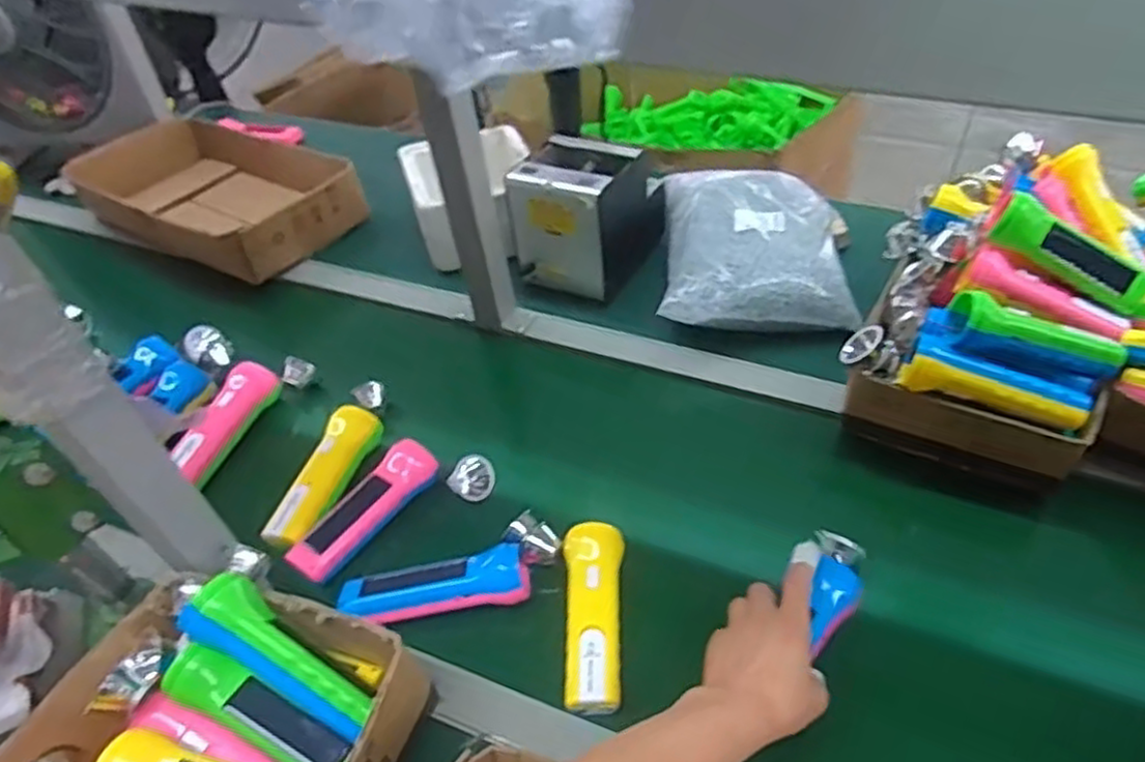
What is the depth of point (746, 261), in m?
0.867
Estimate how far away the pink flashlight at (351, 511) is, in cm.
68.5
